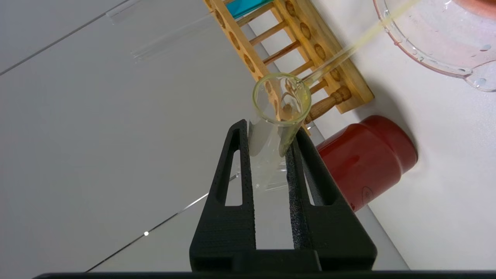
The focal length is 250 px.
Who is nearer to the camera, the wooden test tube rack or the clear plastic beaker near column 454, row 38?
The clear plastic beaker

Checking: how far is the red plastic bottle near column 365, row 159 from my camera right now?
Approximately 0.243 metres

